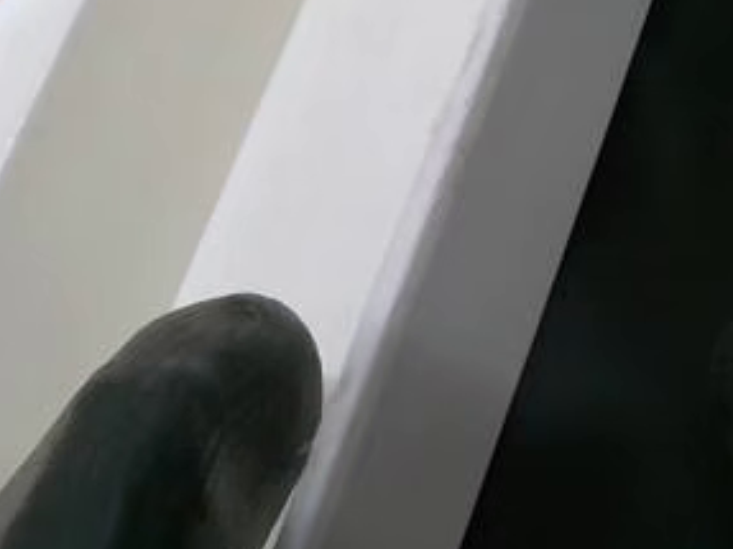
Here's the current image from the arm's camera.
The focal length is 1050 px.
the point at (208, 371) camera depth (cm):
8.2
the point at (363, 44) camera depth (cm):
15.9
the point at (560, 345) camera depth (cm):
12.7
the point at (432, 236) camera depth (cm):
10.2
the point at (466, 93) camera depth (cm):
10.5
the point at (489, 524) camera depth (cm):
12.3
